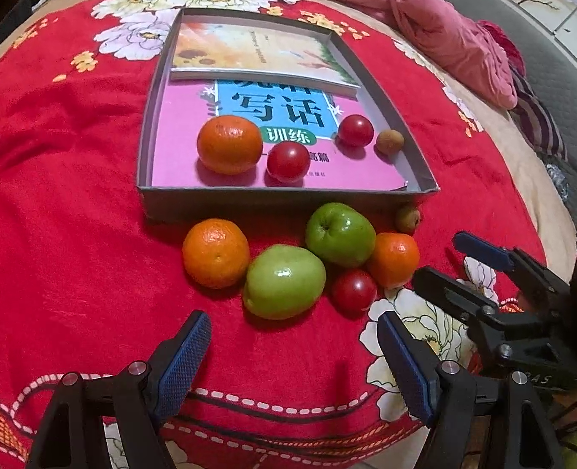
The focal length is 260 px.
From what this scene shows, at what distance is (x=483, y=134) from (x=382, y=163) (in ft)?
1.084

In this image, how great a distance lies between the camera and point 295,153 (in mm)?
164

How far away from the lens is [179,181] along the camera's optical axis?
0.510 ft

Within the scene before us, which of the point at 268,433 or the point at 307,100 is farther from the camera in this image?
the point at 307,100

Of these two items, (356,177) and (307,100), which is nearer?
(356,177)

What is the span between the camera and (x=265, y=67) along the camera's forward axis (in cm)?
22.2

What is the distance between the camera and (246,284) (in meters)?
0.136

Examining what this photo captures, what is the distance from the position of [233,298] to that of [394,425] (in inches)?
6.14

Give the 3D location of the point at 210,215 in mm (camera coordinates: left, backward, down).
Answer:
(47, -153, -12)

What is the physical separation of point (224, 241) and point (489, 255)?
0.203 metres

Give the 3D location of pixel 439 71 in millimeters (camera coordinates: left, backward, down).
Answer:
(-390, -501, -436)

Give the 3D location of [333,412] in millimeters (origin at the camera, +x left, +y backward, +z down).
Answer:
(-28, -135, 112)

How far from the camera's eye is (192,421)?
10.7cm

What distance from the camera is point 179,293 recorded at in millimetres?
134

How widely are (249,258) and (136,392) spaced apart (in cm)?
9.5

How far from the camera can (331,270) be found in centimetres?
17.0

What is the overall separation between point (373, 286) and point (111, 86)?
10.73 inches

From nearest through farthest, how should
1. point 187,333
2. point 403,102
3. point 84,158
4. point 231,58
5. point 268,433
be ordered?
1. point 187,333
2. point 268,433
3. point 84,158
4. point 231,58
5. point 403,102

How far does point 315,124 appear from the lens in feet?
0.724

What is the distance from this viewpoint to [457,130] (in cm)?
32.4

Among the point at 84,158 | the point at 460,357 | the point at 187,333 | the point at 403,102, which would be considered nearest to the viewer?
the point at 187,333

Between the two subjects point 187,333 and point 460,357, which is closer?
point 187,333

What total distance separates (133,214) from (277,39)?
283mm
